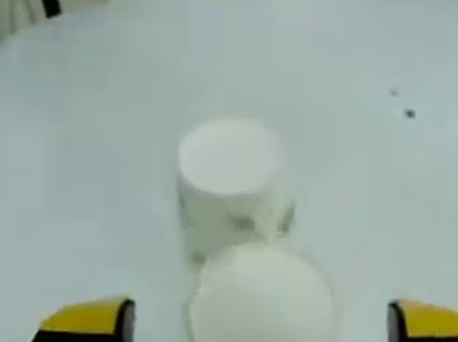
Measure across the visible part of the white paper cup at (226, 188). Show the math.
Physical size ≈ 4.8 cm
Edge pixels: (179, 198), (283, 177)
Apparent size = sqrt((283 - 179)^2 + (198 - 177)^2) = 106 px
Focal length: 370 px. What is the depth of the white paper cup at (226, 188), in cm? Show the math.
Distance = focal length * physical size / apparent size = 370 * 4.8 / 106 = 16.8 cm
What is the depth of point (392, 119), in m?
0.316
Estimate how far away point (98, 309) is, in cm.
9.2
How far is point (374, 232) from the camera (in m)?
0.228
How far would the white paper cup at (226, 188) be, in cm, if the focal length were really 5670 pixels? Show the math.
Distance = focal length * physical size / apparent size = 5670 * 4.8 / 106 = 256.8 cm
